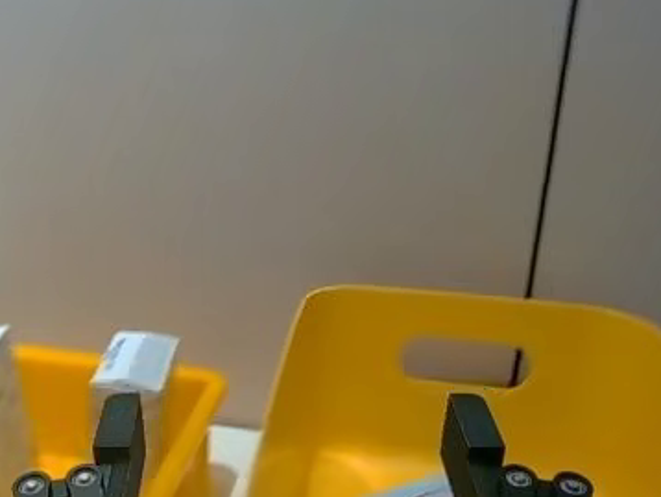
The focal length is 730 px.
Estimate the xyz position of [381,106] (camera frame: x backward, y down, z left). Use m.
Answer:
(-0.440, -0.084, -0.029)

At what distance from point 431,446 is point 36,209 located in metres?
0.308

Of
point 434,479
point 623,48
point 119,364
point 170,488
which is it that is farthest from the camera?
point 434,479

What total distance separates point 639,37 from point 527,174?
0.303ft

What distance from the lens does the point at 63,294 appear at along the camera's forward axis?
0.496m

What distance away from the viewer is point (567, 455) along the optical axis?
46.8 centimetres

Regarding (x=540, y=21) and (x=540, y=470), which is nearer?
(x=540, y=21)

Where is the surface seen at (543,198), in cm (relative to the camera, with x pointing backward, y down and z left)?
(-44.7, -2.9, -12.5)

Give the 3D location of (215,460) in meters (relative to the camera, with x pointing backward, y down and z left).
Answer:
(-0.463, 0.138, 0.075)

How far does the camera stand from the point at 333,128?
0.447 metres

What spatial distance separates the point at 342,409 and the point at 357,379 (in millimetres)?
23

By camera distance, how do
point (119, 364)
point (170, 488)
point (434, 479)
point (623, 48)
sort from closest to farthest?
point (170, 488) → point (119, 364) → point (623, 48) → point (434, 479)

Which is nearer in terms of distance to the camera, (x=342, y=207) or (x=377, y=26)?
(x=377, y=26)

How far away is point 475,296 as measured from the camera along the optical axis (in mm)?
457

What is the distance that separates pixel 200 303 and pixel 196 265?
2.8cm

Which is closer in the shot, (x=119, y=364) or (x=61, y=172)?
(x=119, y=364)

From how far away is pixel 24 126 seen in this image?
1.522 ft

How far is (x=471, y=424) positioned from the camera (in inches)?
6.58

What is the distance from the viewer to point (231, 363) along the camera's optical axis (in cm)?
49.7

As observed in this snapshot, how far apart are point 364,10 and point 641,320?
0.240 m

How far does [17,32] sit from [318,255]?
24.0 cm

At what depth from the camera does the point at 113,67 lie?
1.470 feet

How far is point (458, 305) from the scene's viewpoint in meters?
0.456
